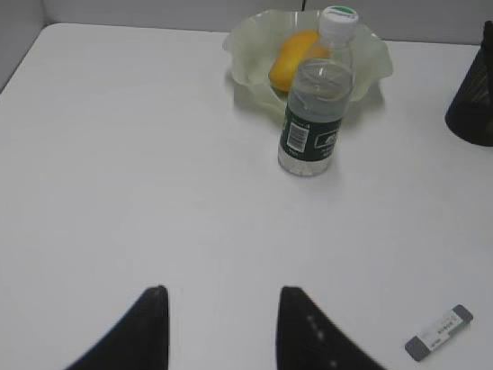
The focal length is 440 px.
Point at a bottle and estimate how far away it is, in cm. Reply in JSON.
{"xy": [318, 94], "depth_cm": 41.2}
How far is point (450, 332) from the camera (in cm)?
36.4
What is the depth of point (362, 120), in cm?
55.5
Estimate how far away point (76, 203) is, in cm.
45.4
